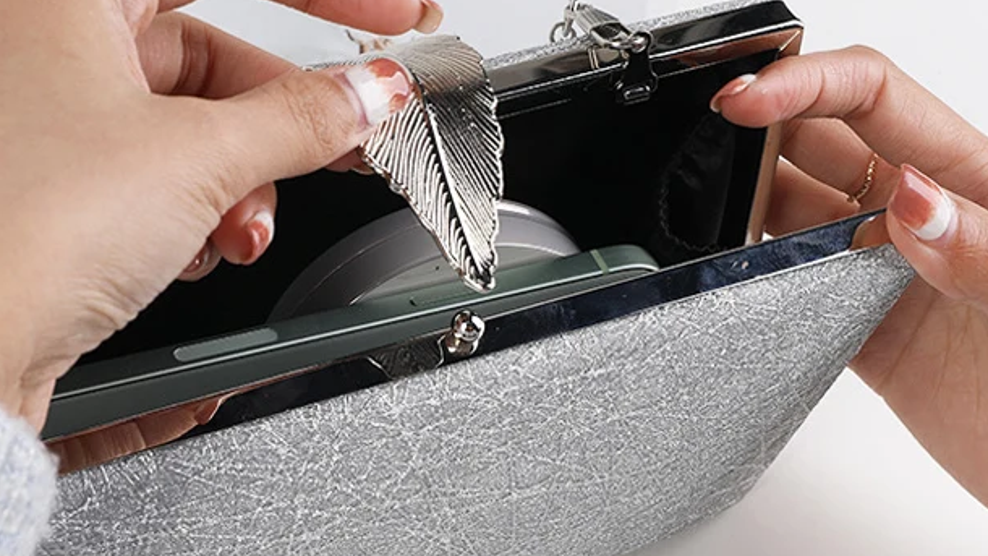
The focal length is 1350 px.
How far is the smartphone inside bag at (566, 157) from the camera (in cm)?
47.4
